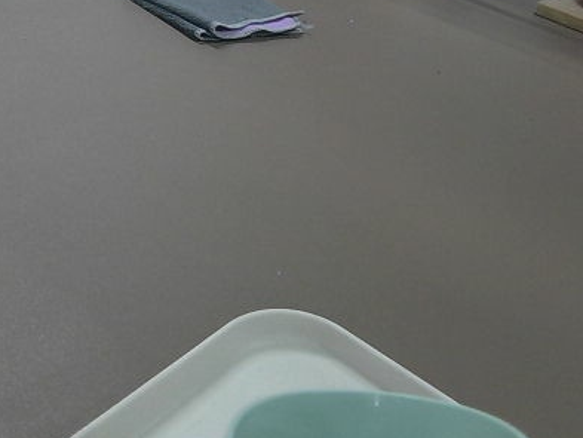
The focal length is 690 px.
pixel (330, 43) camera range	61.2 cm.
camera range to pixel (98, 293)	29.7 cm.
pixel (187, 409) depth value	25.5 cm.
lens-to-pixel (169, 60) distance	51.0 cm.
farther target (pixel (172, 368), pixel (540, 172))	Pixel (540, 172).
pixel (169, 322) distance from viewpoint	29.1 cm.
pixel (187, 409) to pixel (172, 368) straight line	1.5 cm.
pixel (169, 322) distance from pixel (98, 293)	3.3 cm.
